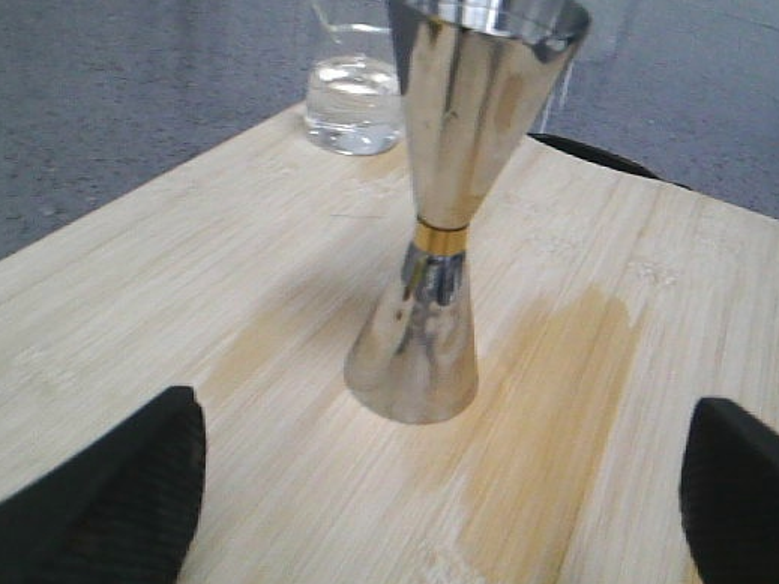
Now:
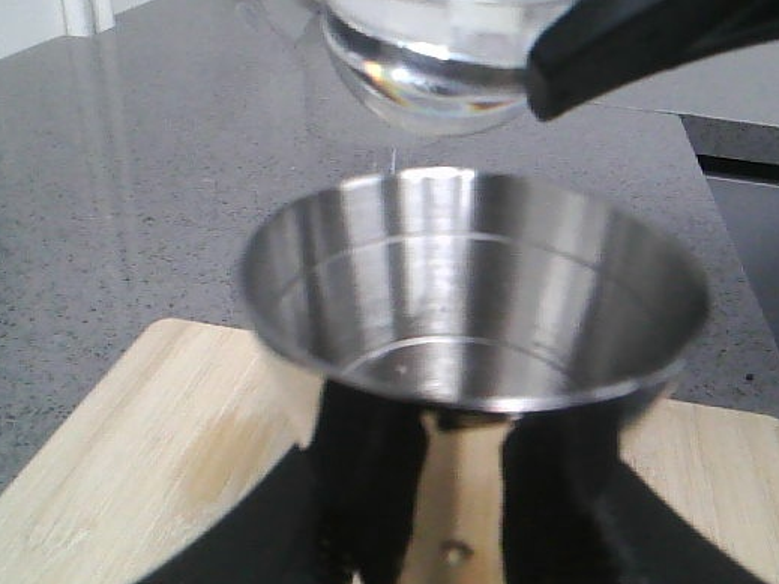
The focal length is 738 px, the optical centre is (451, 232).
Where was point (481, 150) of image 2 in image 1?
[647, 39]
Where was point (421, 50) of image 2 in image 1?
out of view
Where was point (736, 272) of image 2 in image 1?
out of view
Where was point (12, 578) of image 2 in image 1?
[238, 178]
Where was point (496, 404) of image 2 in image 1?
moved
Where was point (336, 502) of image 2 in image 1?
on the gripper
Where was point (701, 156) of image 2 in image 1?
out of view
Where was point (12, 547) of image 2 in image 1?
[240, 163]
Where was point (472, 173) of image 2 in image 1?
moved
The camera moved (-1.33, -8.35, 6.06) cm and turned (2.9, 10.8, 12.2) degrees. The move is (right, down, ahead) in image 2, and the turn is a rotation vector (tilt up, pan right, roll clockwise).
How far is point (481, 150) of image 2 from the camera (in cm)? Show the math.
Same point in image 1: (647, 39)
Lens distortion: small
Corrected for the turn = (647, 39) rotated by (-2.9, -10.8, -12.2) degrees = (464, 62)
Disparity in y = 62 - 150 = -88 px
Pixels from centre = 62 - 232 = -170 px
Depth = (focal length * move down - pixels from centre * move ahead) / disparity = (738 * (-8.35) - (-170) * 6.06) / (-88) = (-6162.3 - (-1030.2)) / (-88) = -5132.1 / (-88) = 58.3 cm
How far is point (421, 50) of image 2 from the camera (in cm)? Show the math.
Same point in image 1: out of view, so can't triangulate
Estimated depth ≈ 11.2 cm
